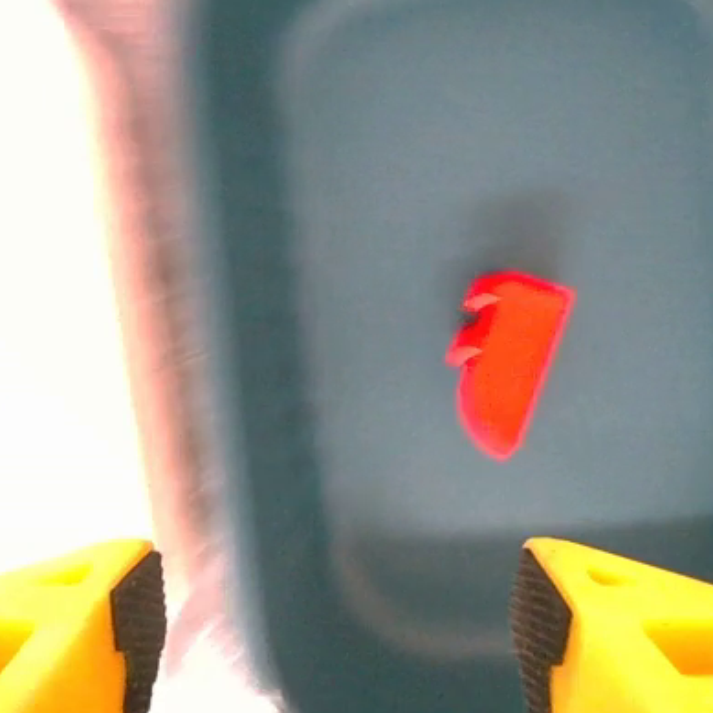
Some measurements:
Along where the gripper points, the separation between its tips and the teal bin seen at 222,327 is 3.6 inches.
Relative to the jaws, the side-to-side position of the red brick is 1.8 inches to the right.
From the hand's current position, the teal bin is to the left.
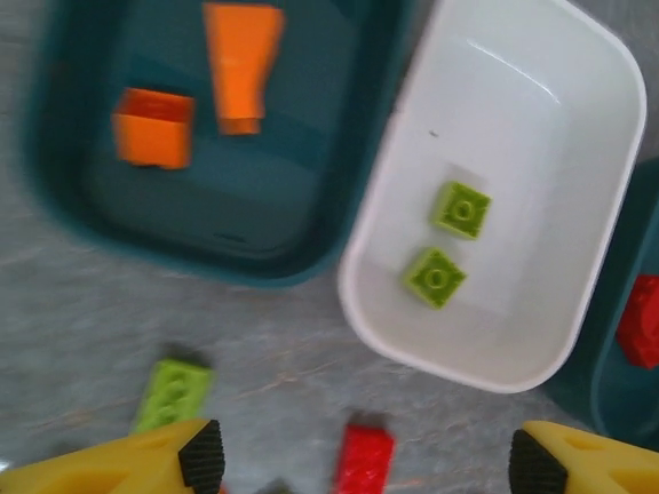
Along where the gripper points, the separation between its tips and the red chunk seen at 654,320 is 9.2 inches.
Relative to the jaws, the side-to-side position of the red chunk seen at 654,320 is 8.9 inches to the right.
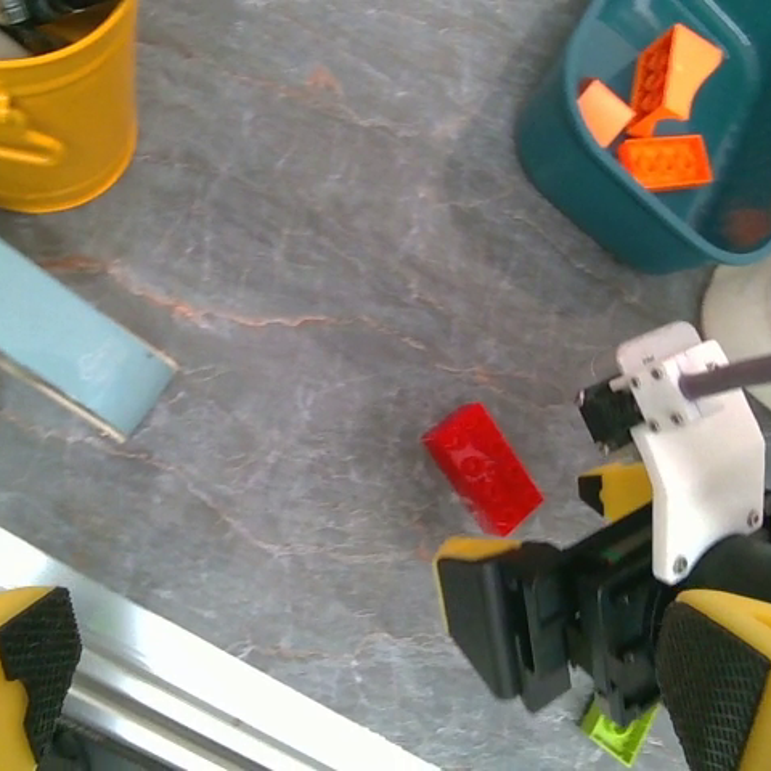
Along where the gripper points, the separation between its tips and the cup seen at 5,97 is 5.5 inches.
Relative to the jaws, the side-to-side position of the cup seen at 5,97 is 4.4 inches to the left.
